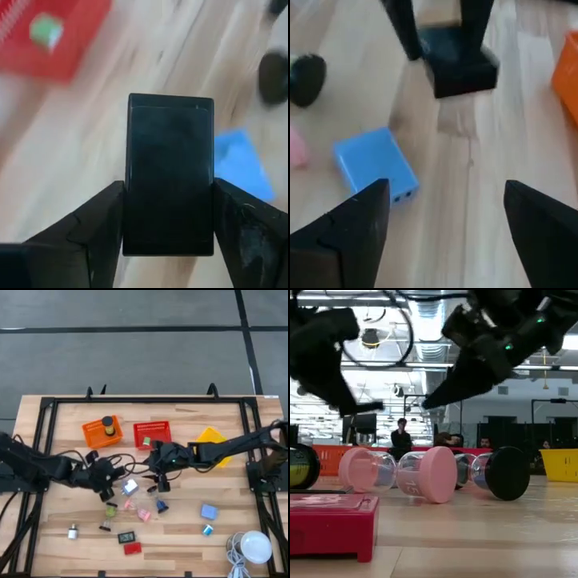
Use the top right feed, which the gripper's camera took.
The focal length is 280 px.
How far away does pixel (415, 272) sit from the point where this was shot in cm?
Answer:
19.3 cm.
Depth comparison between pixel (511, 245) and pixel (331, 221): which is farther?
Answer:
Pixel (511, 245).
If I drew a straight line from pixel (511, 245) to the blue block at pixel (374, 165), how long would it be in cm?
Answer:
11.9 cm.
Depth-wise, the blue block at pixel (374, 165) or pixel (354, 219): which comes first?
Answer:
Pixel (354, 219).
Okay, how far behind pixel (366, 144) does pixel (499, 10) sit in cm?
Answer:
18.2 cm.
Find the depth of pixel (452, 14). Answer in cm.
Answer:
36.4 cm.
